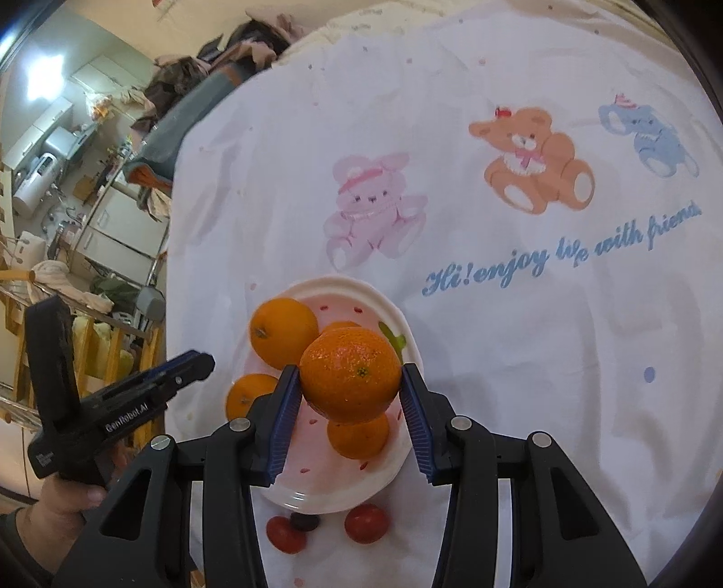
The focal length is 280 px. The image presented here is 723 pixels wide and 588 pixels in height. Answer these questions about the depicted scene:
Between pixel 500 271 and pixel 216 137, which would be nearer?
pixel 500 271

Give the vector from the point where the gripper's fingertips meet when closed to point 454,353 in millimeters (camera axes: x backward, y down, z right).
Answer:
(-47, -2, 69)

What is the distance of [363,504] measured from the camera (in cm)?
16.7

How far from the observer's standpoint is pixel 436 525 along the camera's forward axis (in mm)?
134

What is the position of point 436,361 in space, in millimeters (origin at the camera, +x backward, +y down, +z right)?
(-181, 41, 59)

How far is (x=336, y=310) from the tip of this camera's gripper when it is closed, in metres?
0.11

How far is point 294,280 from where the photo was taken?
0.912 ft

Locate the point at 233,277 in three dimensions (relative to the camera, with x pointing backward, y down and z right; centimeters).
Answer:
(-32.8, -2.9, -14.7)

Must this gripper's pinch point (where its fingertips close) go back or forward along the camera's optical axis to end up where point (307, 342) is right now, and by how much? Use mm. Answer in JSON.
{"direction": "forward", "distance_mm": 92}

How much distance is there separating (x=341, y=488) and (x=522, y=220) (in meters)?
0.24

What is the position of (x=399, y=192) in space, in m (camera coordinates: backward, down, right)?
(-0.251, -0.104, 0.047)

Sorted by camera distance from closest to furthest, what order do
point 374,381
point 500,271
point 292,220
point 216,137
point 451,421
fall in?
point 451,421 < point 374,381 < point 500,271 < point 292,220 < point 216,137

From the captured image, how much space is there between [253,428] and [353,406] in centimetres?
4.1

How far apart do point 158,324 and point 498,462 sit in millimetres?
2019

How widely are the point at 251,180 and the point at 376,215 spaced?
24.9 cm

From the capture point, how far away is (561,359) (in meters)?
0.13

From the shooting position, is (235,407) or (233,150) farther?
(233,150)

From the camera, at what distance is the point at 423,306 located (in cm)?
20.1

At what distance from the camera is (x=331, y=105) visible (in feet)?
1.16

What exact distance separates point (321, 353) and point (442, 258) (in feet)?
0.45

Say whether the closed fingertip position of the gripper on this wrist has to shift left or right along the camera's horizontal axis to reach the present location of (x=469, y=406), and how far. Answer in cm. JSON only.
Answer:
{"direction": "right", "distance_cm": 7.4}

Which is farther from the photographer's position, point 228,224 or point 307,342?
point 228,224

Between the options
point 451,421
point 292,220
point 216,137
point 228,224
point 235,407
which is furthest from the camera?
point 216,137

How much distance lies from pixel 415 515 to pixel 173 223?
20.21 inches

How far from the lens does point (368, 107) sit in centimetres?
32.2

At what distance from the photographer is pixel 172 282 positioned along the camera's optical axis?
0.39m

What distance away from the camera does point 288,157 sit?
14.22 inches
